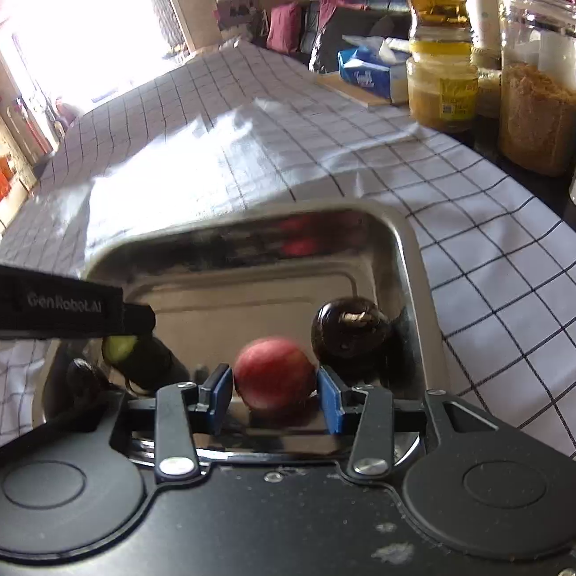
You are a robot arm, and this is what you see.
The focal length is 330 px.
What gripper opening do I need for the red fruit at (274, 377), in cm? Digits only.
3.2
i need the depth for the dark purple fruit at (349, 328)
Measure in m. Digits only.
0.161
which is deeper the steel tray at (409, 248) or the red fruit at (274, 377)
steel tray
